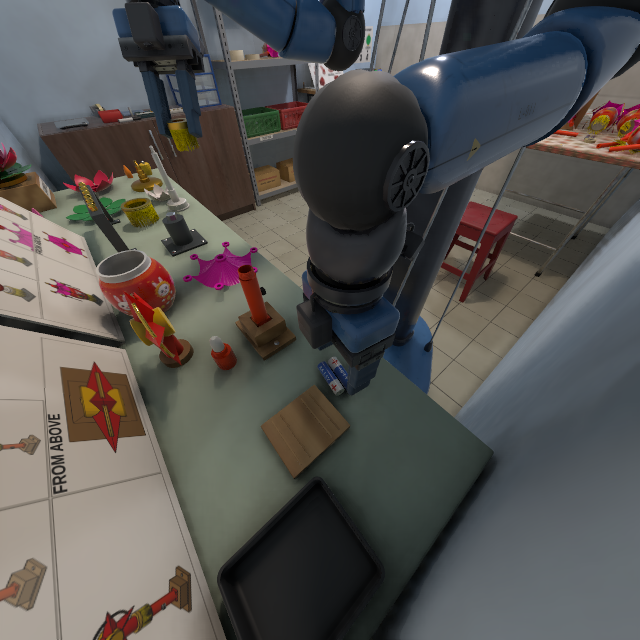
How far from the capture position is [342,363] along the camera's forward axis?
353 millimetres

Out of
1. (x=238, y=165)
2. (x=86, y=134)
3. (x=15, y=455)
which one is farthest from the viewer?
(x=238, y=165)

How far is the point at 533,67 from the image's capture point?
0.500 ft

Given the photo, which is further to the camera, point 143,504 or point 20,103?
point 20,103

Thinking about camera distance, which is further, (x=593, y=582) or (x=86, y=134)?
(x=86, y=134)

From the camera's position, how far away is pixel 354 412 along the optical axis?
306 mm

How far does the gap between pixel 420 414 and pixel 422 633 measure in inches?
7.09

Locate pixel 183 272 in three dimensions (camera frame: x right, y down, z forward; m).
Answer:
(-0.286, -0.100, 0.505)

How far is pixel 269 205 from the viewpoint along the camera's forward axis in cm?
251.7

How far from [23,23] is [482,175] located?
3.627 meters

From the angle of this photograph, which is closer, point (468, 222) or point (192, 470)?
point (192, 470)

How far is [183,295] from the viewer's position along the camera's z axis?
0.458 m

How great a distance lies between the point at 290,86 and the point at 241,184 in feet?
3.902

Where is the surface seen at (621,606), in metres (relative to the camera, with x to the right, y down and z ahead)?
(0.100, 0.095, 0.080)

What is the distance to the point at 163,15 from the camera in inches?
12.50

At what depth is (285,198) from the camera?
2.620m

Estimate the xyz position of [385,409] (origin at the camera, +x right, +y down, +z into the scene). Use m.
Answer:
(0.084, 0.114, 0.308)

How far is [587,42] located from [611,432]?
0.931 ft

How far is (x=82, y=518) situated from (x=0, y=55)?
2642 millimetres

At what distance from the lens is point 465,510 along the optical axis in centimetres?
23.9

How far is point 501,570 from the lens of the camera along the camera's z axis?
5.42 inches

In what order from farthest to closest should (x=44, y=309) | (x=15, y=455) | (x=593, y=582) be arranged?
(x=44, y=309)
(x=15, y=455)
(x=593, y=582)

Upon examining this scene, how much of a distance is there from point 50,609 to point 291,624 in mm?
164
